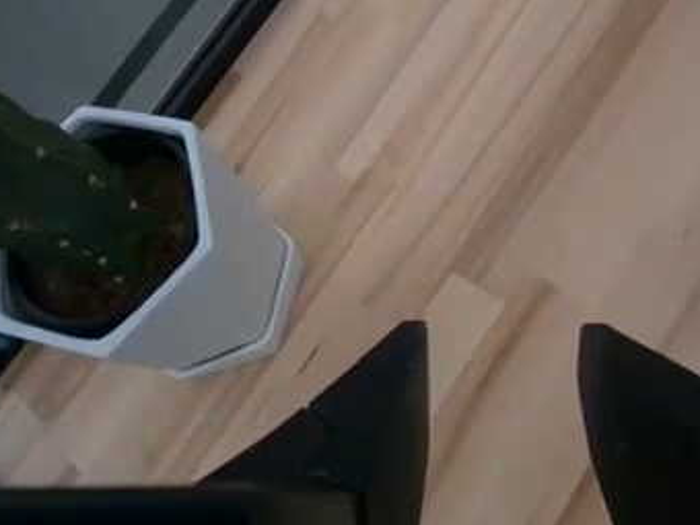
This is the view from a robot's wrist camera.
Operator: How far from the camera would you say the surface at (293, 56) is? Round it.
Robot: 53 centimeters.
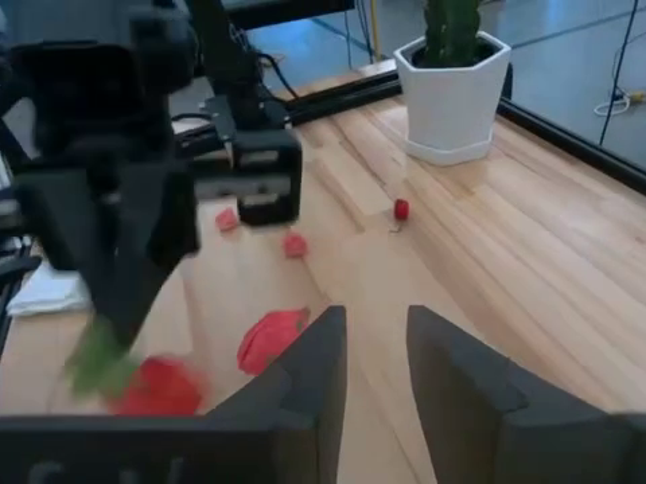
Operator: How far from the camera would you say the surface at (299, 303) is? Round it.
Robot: 46 centimeters.
